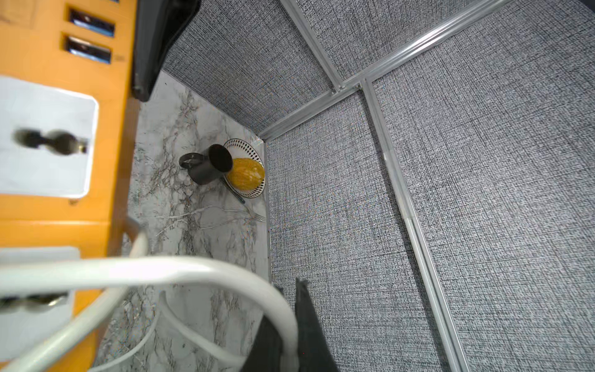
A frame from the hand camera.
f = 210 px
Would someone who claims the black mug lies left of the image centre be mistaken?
No.
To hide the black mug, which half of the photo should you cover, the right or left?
Left.
